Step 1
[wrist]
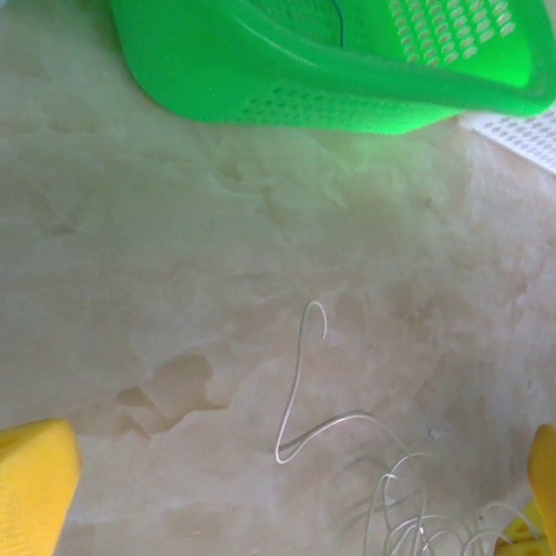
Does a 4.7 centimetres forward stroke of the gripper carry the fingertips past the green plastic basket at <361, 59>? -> no
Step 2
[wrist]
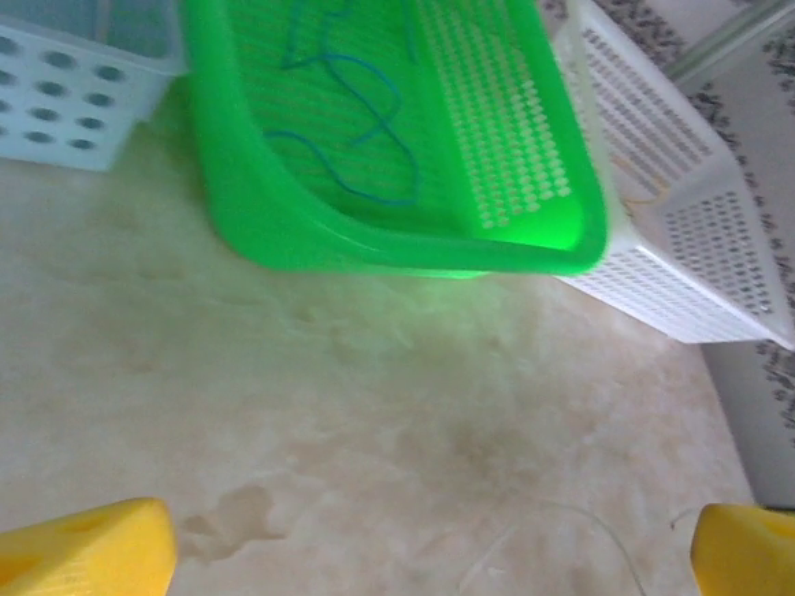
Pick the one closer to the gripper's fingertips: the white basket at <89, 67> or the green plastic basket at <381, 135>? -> the white basket
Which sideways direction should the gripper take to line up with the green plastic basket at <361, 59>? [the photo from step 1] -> right
